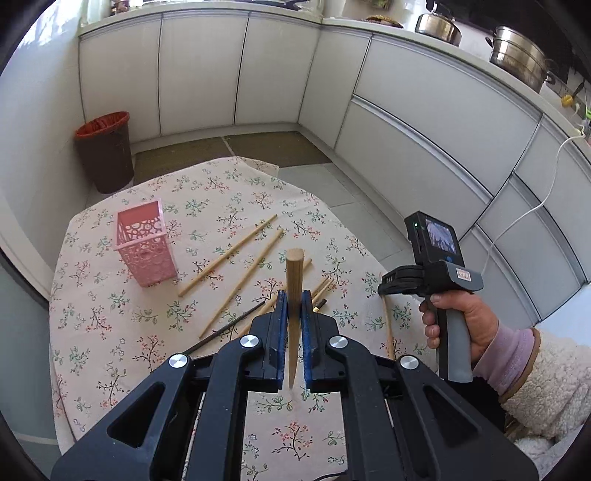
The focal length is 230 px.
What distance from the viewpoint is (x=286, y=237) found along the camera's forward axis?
0.42 m

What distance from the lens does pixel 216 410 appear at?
0.143ft

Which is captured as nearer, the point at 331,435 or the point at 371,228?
the point at 331,435

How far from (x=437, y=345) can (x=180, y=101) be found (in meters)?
1.25

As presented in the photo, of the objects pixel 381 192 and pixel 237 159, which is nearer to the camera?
pixel 237 159

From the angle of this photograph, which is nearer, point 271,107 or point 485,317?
point 485,317

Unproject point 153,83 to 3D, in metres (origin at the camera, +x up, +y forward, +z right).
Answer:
(0.719, 0.689, -0.647)

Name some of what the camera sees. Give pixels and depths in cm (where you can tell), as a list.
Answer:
- floral tablecloth (111, 326): 23.8 cm
- brown bin (105, 152)
- pink perforated holder (144, 244): 24.2 cm
- wooden chopstick (294, 266)

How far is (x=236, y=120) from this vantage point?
43.04 inches

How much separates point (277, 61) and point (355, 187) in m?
0.79

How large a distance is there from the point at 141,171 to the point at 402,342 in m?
1.15

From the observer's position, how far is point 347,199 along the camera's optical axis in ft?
3.24

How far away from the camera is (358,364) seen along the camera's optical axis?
0.214 feet

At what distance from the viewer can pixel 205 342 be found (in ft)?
0.88

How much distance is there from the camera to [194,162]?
949mm

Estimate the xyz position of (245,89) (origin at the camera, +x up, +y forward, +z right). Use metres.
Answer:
(0.788, 0.965, -0.262)

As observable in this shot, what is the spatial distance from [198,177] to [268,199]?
16.9 cm

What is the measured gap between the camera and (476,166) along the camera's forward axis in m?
0.51
